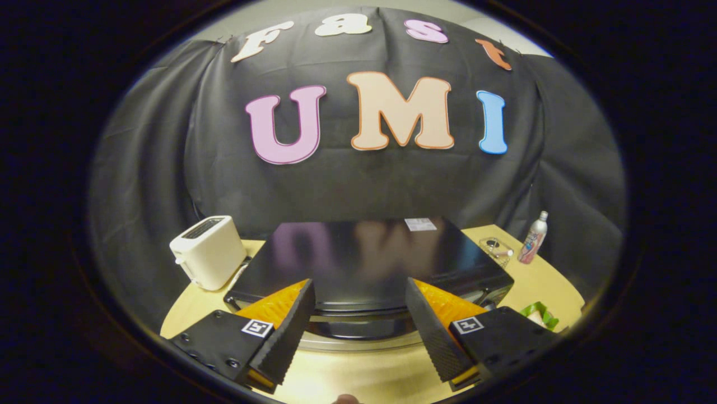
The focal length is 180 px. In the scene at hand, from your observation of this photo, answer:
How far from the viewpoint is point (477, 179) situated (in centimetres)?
62.4

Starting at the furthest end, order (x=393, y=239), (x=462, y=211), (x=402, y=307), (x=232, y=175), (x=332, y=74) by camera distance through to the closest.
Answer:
(x=462, y=211)
(x=232, y=175)
(x=332, y=74)
(x=393, y=239)
(x=402, y=307)

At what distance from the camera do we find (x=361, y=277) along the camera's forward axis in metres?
0.198

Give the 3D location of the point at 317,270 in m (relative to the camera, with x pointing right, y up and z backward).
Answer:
(-0.055, -0.086, -0.212)

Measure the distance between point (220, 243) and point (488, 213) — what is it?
998 mm

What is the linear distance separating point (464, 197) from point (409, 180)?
25.8 cm

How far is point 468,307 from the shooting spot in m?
0.084

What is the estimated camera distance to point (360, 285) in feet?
0.605

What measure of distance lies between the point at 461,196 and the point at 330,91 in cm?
64.3

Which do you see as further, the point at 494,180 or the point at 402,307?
the point at 494,180

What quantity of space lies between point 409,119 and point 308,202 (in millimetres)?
469

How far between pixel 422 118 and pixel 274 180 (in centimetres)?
56.0

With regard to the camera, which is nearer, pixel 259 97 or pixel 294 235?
pixel 294 235

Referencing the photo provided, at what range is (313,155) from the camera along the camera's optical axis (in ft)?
1.824

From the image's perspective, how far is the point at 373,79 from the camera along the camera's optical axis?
451 mm

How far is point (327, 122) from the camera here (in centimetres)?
51.2

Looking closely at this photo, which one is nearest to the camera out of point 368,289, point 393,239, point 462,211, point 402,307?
point 402,307

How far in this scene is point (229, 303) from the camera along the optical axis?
0.139m

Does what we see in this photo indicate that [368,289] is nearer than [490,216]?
Yes

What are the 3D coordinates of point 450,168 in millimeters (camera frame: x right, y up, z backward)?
(318, 170, -600)

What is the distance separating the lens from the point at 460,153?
0.576 metres

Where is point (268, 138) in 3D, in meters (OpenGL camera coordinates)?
(-0.319, 0.273, -0.520)

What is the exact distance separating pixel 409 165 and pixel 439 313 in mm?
569
